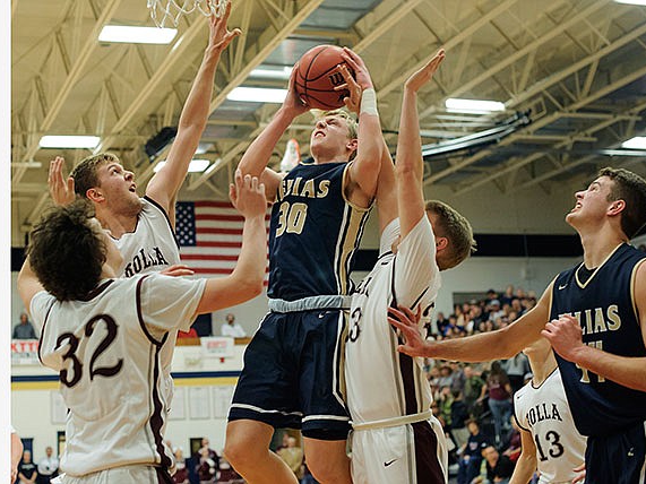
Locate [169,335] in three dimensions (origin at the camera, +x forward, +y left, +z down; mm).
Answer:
(3925, 615, 373)

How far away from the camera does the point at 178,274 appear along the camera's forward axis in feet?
12.4

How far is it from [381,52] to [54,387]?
30.4 feet

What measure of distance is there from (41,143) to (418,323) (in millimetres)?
16827

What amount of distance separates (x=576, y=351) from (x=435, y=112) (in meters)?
15.6

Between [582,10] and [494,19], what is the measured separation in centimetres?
153

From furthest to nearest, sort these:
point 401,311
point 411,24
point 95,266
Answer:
point 411,24
point 401,311
point 95,266

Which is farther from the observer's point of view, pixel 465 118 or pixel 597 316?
pixel 465 118

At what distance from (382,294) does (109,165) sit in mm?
1457

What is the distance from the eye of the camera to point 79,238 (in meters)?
3.51

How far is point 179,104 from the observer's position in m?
19.3

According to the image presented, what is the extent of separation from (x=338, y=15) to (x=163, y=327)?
443 inches

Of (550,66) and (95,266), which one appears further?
(550,66)

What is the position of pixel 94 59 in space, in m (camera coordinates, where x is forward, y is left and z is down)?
(17.09, 3.97, -3.18)

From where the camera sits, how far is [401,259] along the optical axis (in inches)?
178

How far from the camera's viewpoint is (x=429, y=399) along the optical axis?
4572 mm

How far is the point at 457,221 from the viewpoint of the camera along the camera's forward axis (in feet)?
16.9

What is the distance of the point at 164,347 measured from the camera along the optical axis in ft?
13.9

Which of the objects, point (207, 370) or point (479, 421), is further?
point (207, 370)

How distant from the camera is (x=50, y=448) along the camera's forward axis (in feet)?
62.8

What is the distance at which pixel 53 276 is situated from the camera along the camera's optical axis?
3497 millimetres

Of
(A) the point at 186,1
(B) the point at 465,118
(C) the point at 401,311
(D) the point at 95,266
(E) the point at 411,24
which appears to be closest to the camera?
(D) the point at 95,266

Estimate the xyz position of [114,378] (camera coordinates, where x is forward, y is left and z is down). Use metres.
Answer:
(3.48, 0.74, 0.48)
